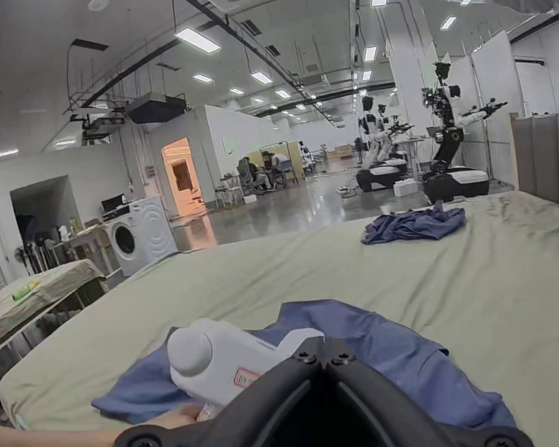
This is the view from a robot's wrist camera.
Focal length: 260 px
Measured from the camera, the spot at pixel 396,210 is 2.68m away.
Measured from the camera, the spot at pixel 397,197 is 3.27m away.
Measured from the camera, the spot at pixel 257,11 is 5.50m away.
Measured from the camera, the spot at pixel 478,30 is 4.95m away.
